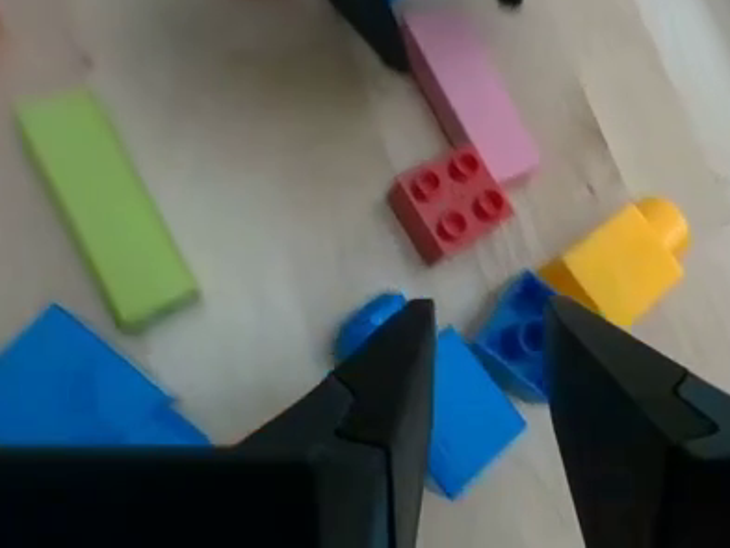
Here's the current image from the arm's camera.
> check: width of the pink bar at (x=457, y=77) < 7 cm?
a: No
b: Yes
b
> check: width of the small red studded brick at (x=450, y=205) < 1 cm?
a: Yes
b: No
b
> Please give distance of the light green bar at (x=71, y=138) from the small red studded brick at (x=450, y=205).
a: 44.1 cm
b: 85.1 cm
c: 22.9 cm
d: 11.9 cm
d
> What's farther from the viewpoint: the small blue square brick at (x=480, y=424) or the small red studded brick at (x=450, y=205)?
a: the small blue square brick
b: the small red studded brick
b
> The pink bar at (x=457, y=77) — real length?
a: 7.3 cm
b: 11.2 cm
a
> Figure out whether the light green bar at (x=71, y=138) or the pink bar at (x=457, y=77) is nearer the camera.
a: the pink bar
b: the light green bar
b
